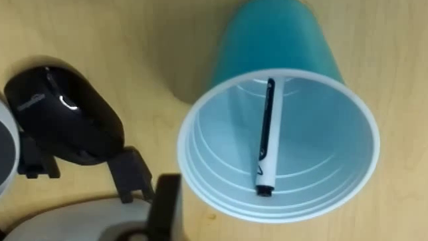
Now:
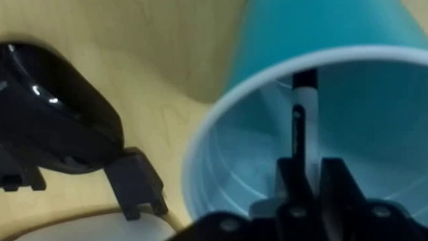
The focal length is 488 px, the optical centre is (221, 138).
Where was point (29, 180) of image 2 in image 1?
[48, 169]
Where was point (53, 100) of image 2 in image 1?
[75, 108]
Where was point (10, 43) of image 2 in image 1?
[47, 66]
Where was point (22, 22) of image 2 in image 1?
[53, 49]
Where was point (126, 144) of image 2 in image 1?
[125, 144]
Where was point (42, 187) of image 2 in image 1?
[57, 175]
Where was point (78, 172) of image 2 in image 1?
[88, 163]
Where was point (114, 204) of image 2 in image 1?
[113, 191]
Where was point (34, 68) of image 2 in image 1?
[63, 85]
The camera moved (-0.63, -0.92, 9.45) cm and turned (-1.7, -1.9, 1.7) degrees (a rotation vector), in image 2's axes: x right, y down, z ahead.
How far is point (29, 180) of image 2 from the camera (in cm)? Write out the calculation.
Same point in image 1: (48, 169)
Lens distortion: small
With the camera's turn undone = (48, 169) rotated by (1.7, 1.9, -1.7) degrees = (67, 159)
Disparity in x = 67 - 29 = 38 px
Pixels from centre = 67 - 221 = -154 px
Depth = (focal length * move right - pixels from centre * move ahead) / disparity = (488 * (-0.63) - (-154) * 9.45) / 38 = (-307.44 - (-1455.3)) / 38 = 1147.86 / 38 = 30.2 cm
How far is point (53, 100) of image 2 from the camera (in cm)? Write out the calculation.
Same point in image 1: (75, 108)
Lens distortion: small
With the camera's turn undone = (75, 108) rotated by (1.7, 1.9, -1.7) degrees = (91, 98)
Disparity in x = 91 - 53 = 38 px
Pixels from centre = 91 - 221 = -130 px
Depth = (focal length * move right - pixels from centre * move ahead) / disparity = (488 * (-0.63) - (-130) * 9.45) / 38 = (-307.44 - (-1228.5)) / 38 = 921.06 / 38 = 24.2 cm
